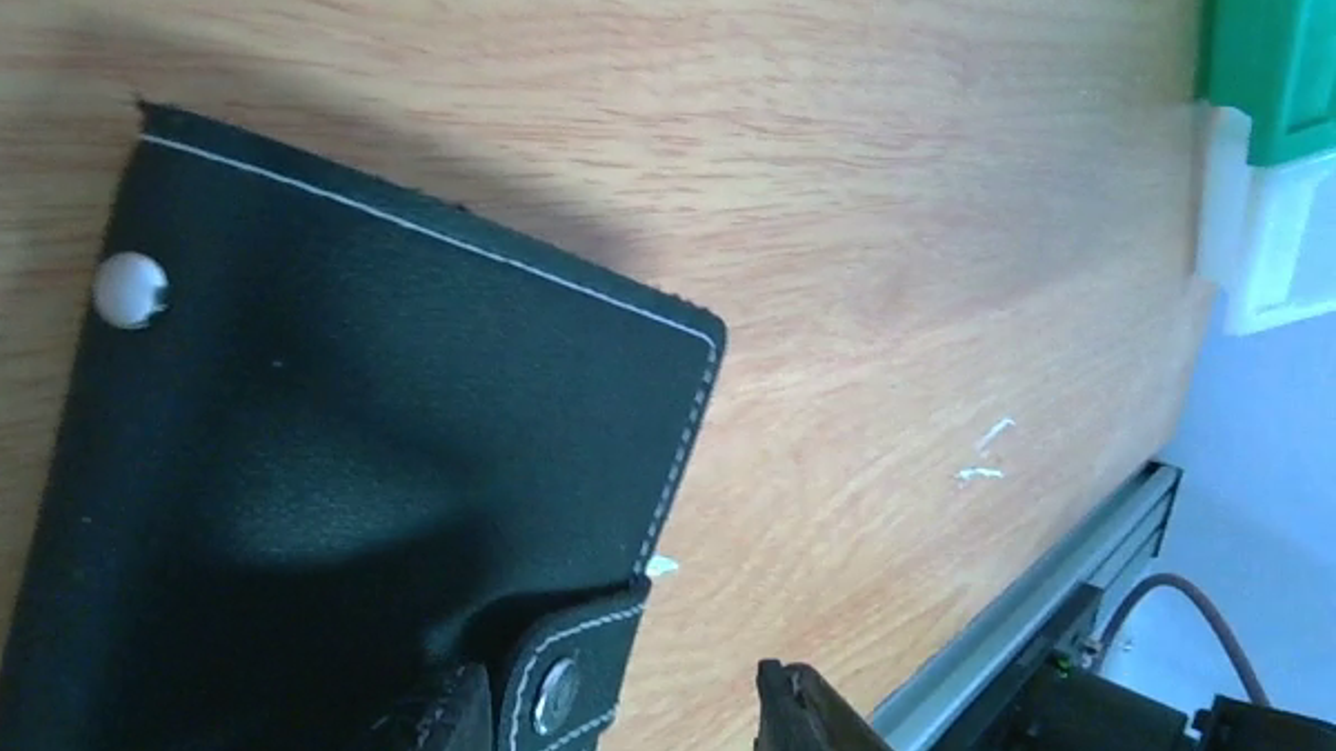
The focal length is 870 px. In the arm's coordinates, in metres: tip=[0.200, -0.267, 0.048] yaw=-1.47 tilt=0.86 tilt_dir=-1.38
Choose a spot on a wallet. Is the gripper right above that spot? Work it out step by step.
Wallet: pixel (361, 492)
Where the gripper would land: (531, 652)
Error right in the picture ~ -0.015 m
Error up in the picture ~ 0.025 m
Picture right, in the arm's axes = (cos(yaw), sin(yaw)) = (cos(-1.47), sin(-1.47)) = (0.101, -0.995)
Picture up, in the arm's axes = (-sin(yaw), cos(yaw)) = (0.995, 0.101)
Move = error right * picture right + error up * picture up = -0.015 * (0.101, -0.995) + 0.025 * (0.995, 0.101) = (0.023, 0.017) m
New position = tip + move = (0.200, -0.267) + (0.023, 0.017) = (0.223, -0.250) m
Distance to move = sqrt(0.023**2 + 0.017**2) = 0.029 m
Lined up (within 0.02 m)? 0.029 >= 0.02, so no
